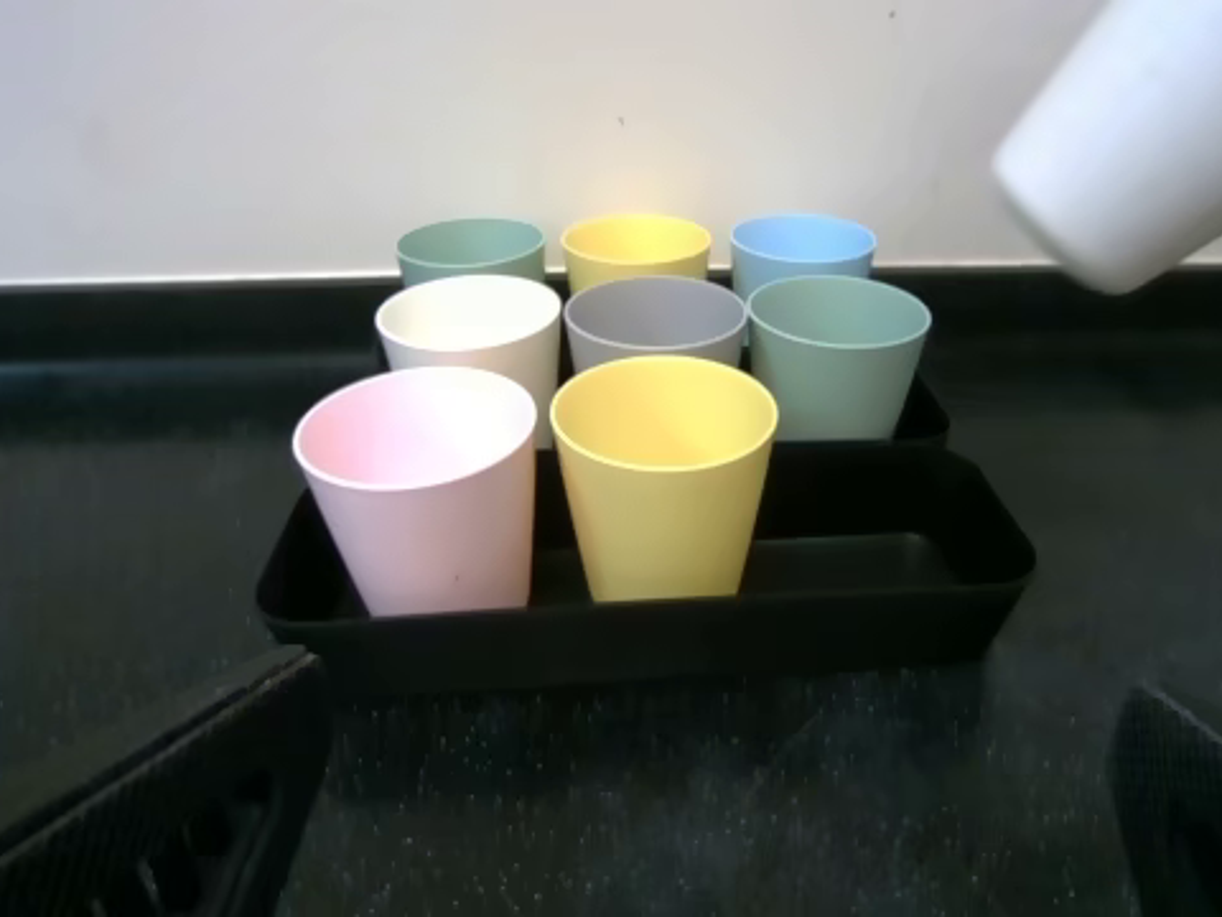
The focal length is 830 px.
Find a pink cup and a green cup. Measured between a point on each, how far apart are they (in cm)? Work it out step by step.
Pink cup: at (416, 454), depth ≈ 30.1 cm
Green cup: at (828, 306), depth ≈ 39.4 cm
Difference in the image plane ≈ 18.2 cm
Depth difference = 39.4 - 30.1 = 9.3 cm
Straight-line distance = √(difference in the image plane² + depth difference²) = √(18.2² + 9.3²) = 20.4 cm
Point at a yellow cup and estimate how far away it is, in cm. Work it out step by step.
Position in the image: (663, 419)
Opposite edges: (661, 358), (674, 597)
Apparent size = √((674 - 661)² + (597 - 358)²) = 239 px
True size ≈ 8.7 cm
Depth = focal length · true size / apparent size = 830 · 8.7 / 239 = 30.2 cm
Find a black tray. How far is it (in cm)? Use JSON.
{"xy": [889, 564], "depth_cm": 34.8}
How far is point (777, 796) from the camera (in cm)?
25.5
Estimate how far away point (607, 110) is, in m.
0.45
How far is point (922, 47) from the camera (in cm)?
45.0
